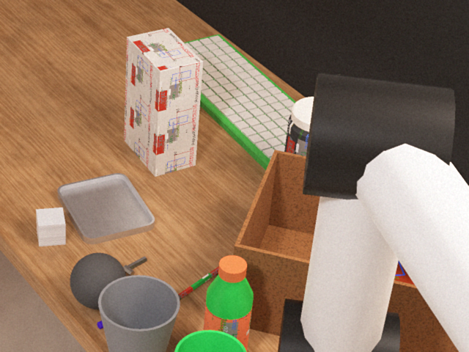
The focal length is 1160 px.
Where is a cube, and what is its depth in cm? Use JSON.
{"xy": [50, 226], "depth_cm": 145.3}
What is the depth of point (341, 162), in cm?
94.7
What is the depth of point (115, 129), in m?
1.69
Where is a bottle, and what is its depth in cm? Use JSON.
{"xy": [230, 300], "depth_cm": 125.7}
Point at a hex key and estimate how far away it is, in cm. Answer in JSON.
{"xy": [134, 265], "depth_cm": 144.5}
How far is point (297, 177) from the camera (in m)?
1.48
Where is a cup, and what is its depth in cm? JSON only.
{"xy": [138, 312], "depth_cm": 134.2}
